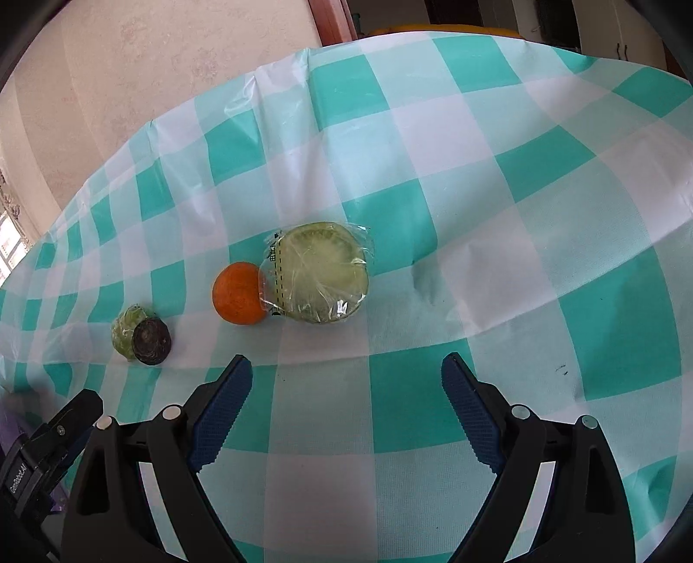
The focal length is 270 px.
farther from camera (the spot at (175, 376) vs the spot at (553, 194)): spot at (175, 376)
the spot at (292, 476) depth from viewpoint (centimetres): 10.9
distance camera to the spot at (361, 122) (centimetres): 16.5
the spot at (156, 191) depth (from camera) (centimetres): 21.3
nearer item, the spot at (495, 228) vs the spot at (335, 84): spot at (495, 228)
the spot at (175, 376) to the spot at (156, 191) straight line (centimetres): 18.8
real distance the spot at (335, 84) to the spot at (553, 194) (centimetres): 16.5
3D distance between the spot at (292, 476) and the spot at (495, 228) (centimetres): 16.6
